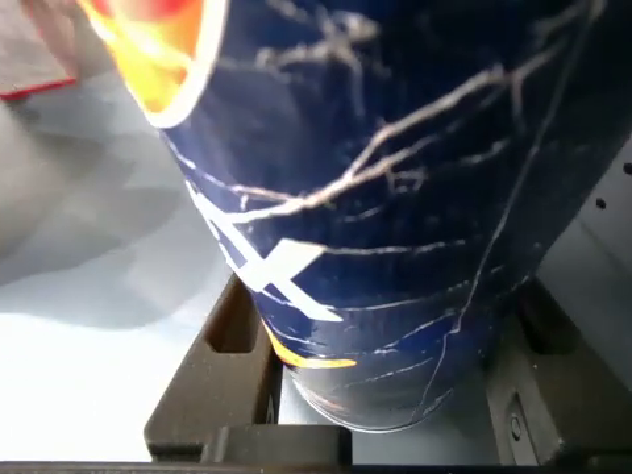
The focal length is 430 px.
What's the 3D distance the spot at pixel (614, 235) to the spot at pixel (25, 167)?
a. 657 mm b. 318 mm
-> b
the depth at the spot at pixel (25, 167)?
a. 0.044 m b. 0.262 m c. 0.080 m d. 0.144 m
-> b
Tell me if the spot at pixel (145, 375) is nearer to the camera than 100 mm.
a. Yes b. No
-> b
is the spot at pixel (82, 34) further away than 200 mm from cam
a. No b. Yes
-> b
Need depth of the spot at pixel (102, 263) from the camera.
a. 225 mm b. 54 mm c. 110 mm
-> a
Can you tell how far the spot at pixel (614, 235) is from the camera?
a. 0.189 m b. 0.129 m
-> a
